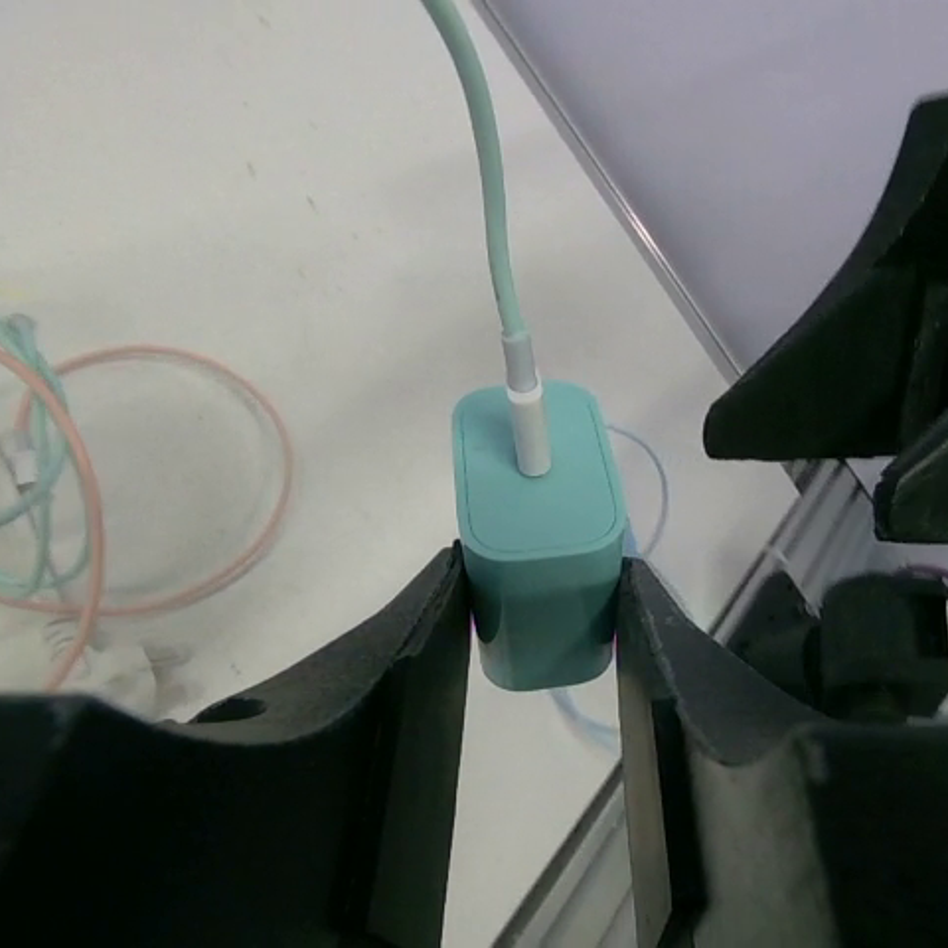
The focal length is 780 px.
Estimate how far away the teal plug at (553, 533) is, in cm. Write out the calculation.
Actual span ~ 2.7 cm
Edges: (463, 544), (626, 526)
Apparent span = sqrt((626 - 463)**2 + (544 - 526)**2) = 164 px
Distance = focal length * actual span / apparent span = 780 * 2.7 / 164 = 12.8 cm
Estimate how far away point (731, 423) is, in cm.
19.8
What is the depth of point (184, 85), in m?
0.424
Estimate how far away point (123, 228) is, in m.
0.374
